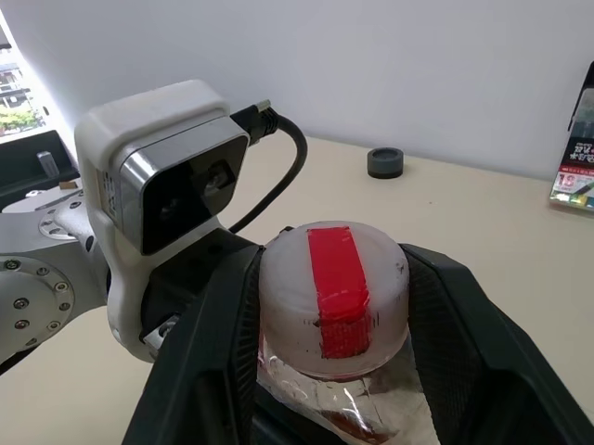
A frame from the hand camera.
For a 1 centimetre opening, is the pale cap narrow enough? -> No.
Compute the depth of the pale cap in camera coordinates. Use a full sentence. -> The scene depth at the pale cap is 8.5 centimetres.
